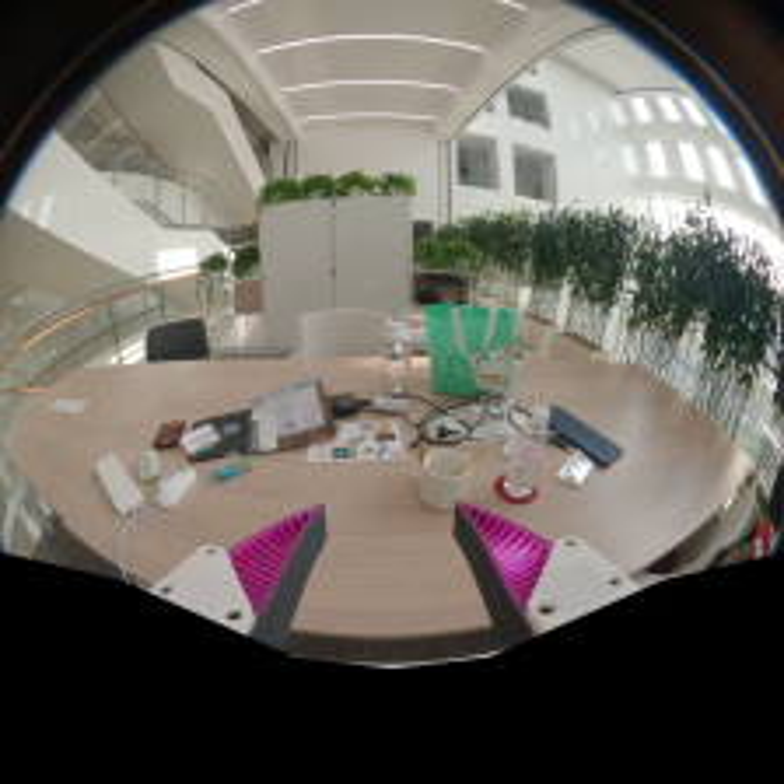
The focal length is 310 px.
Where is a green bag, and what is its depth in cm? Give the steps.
Position in the image: (470, 344)
Endpoints: (428, 351), (512, 351)
Apparent size = 512 - 428 = 84 px
True size ≈ 24.1 cm
Depth = focal length × true size / apparent size = 310 × 24.1 / 84 = 88.9 cm
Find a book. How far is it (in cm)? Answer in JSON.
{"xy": [288, 418], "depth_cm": 71.9}
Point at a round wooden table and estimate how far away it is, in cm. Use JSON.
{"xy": [369, 526], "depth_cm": 46.5}
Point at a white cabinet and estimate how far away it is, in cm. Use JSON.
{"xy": [334, 253], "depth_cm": 277.7}
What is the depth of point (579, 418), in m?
0.779
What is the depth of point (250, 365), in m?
1.109
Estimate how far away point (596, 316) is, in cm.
255.1
